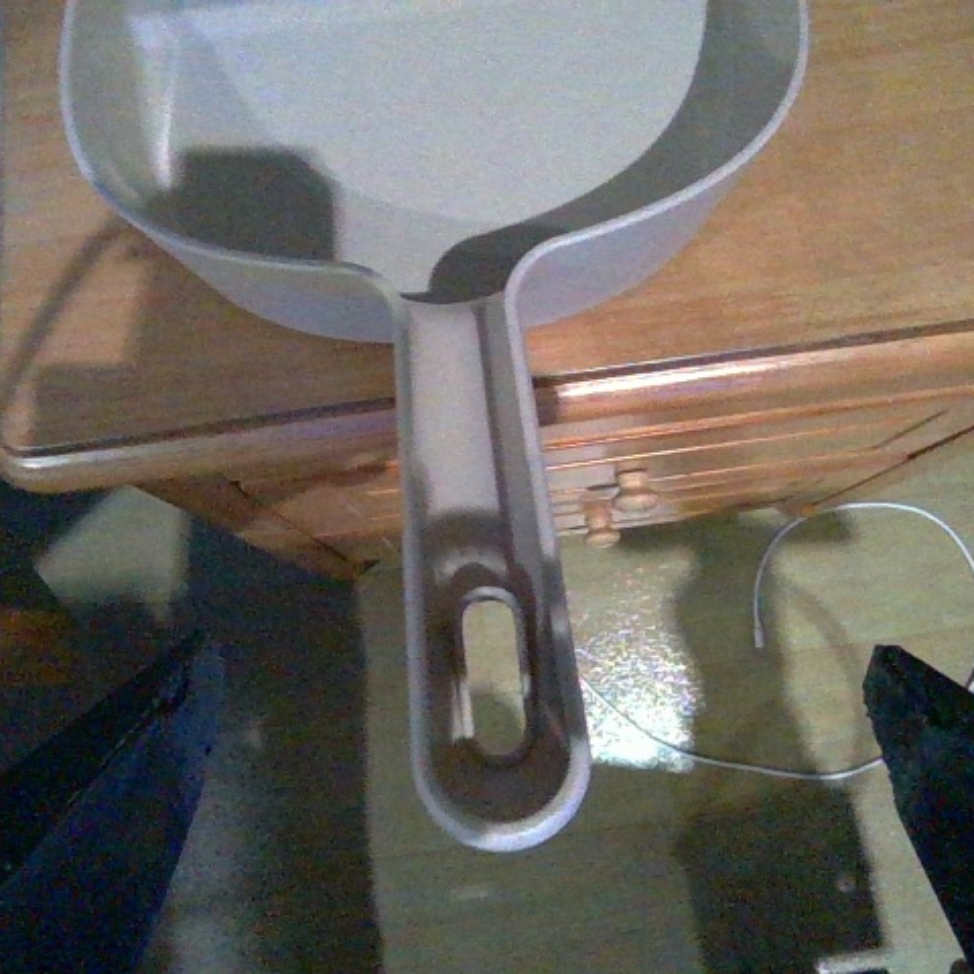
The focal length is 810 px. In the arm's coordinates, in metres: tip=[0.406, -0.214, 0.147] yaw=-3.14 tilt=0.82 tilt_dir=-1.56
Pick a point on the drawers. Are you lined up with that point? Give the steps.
Drawers: pixel (632, 490)
Where the gripper would land, going straight down: (509, 697)
Gap right in the image: about 0.080 m
Gap up in the image: about 0.123 m
Image right, in the arm's axes = (cos(yaw), sin(yaw)) = (cos(-3.14), sin(-3.14)) = (-1.000, -0.002)
Image up, in the arm's axes = (-sin(yaw), cos(yaw)) = (0.002, -1.000)
Move = gap right * image right + gap up * image up = 0.080 * (-1.000, -0.002) + 0.123 * (0.002, -1.000) = (-0.080, -0.123) m
Goal = tip + move = (0.406, -0.214) + (-0.080, -0.123) = (0.326, -0.337) m
Length of the move = sqrt((-0.080)^2 + (-0.123)^2) = 0.147 m
Lined up (within 0.02 m)? 0.147 >= 0.02, so no
